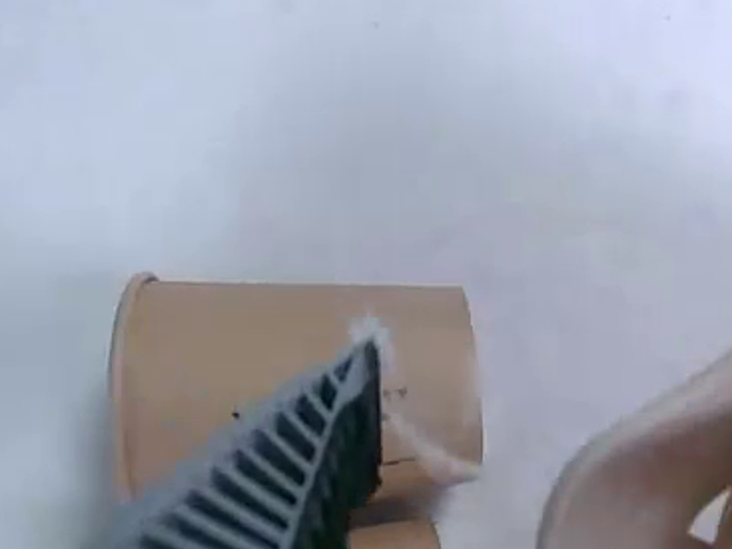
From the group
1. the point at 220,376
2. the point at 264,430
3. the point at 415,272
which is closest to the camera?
the point at 264,430

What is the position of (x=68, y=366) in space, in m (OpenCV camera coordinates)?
(-0.092, 0.028, 0.290)

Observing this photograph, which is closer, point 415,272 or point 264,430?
point 264,430

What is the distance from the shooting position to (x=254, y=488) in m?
0.102

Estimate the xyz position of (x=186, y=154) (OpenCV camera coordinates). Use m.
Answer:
(-0.058, -0.039, 0.296)

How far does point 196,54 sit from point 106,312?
3.49 inches

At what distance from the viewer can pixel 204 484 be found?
102 mm

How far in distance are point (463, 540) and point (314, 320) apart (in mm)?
90

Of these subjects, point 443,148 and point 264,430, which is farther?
point 443,148

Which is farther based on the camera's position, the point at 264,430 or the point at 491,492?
the point at 491,492

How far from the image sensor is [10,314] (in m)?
0.295

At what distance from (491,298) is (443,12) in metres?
0.096

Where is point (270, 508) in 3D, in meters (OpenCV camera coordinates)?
(-0.010, 0.025, 0.099)

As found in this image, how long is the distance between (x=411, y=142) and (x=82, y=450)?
0.138 m

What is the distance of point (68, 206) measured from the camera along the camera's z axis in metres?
0.298

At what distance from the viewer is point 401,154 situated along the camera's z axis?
0.937ft

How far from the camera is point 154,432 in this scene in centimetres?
20.6

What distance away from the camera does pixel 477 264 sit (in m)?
0.277

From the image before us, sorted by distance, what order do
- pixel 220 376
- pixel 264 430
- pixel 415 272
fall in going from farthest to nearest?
pixel 415 272 → pixel 220 376 → pixel 264 430

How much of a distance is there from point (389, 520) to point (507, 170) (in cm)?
11.1

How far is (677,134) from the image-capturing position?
27.4 centimetres

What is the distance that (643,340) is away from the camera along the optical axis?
26.6 centimetres

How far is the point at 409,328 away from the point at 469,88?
0.322 ft
